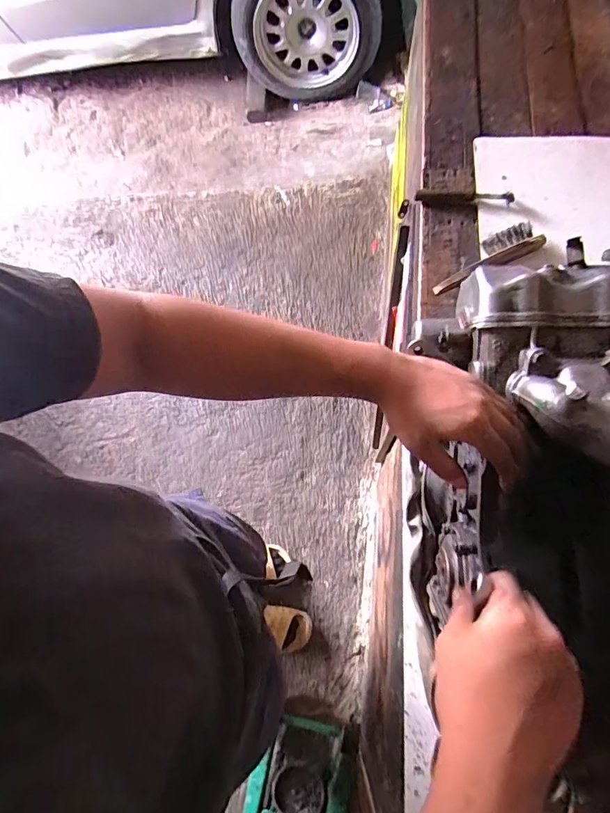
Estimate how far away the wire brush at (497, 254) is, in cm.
79.2
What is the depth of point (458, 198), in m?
0.825
